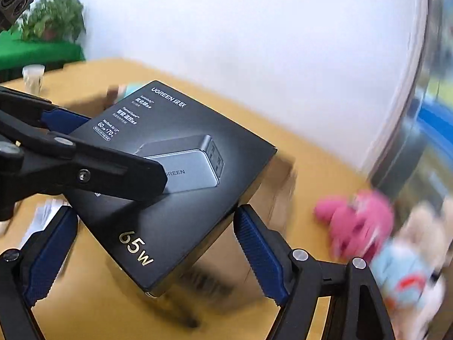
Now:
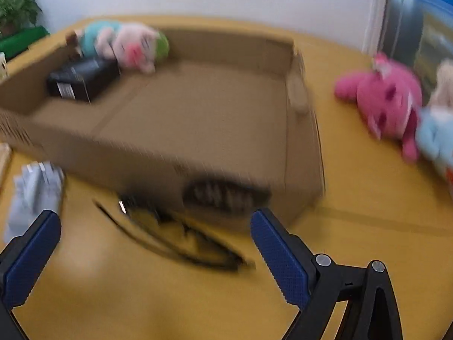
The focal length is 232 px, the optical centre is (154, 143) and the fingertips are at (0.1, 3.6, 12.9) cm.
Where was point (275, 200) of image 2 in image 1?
[235, 292]
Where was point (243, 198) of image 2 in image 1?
[214, 287]
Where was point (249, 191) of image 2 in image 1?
[220, 284]
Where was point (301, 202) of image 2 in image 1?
[254, 296]
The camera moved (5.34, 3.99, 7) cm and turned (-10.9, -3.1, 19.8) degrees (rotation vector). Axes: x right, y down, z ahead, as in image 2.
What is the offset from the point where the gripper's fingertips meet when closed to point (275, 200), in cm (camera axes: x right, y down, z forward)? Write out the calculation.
Same point in image 1: (235, 292)
Lens distortion: too large to triangulate
Estimated depth ≈ 15.0 cm
Right of the camera ≈ 8.9 cm
Down from the camera ≈ 4.2 cm
Offset = (right, down, depth) - fingertips = (8.9, 4.2, 15.0) - (0.1, 3.6, 12.9) = (8.8, 0.6, 2.1) cm
Between the fingers? no
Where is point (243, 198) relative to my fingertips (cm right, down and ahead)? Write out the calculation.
Same point in image 1: (214, 287)
Lens distortion: too large to triangulate
Estimated depth ≈ 16.2 cm
Right of the camera ≈ 6.7 cm
Down from the camera ≈ 4.1 cm
Offset = (right, down, depth) - fingertips = (6.7, 4.1, 16.2) - (0.1, 3.6, 12.9) = (6.6, 0.5, 3.3) cm
Between the fingers? no
